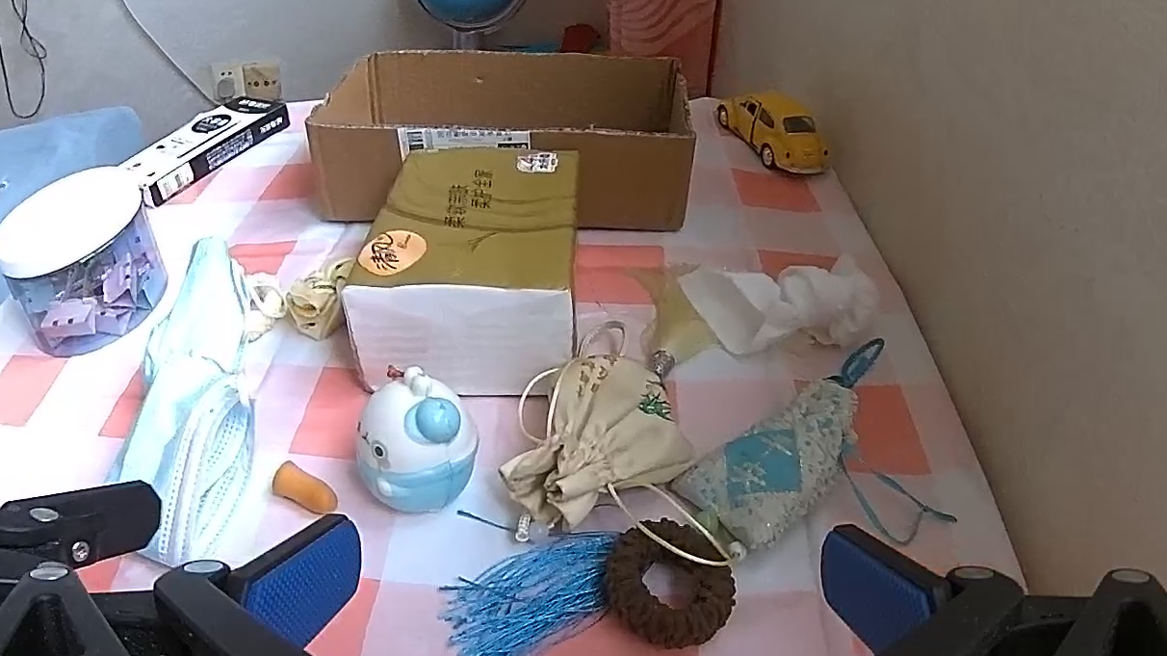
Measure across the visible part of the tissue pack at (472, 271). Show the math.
Physical size: about 9.2 cm
Opposite edges: (353, 269), (572, 273)
Size in the image = sqrt((572 - 353)^2 + (273 - 269)^2) = 219 px
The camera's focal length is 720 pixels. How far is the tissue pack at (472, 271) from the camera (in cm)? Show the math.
Depth = focal length * physical size / size in the image = 720 * 9.2 / 219 = 30.2 cm
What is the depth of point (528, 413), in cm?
31.0
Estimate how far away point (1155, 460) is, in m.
0.18
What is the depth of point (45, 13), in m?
1.14
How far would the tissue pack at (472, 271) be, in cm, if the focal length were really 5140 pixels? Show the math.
Depth = focal length * physical size / size in the image = 5140 * 9.2 / 219 = 215.9 cm
